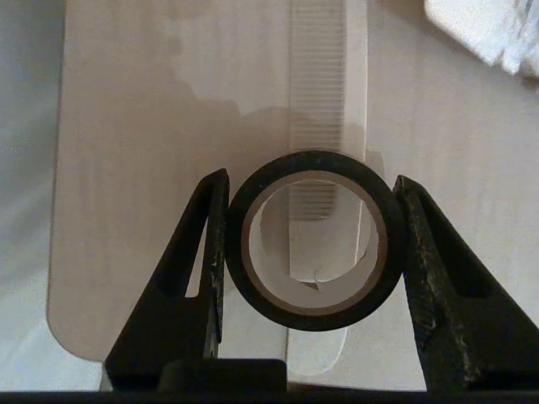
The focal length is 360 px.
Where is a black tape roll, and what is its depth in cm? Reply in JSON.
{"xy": [318, 161], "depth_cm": 9.7}
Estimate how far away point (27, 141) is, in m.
0.15
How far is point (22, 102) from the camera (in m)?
0.14
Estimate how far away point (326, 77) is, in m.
0.13
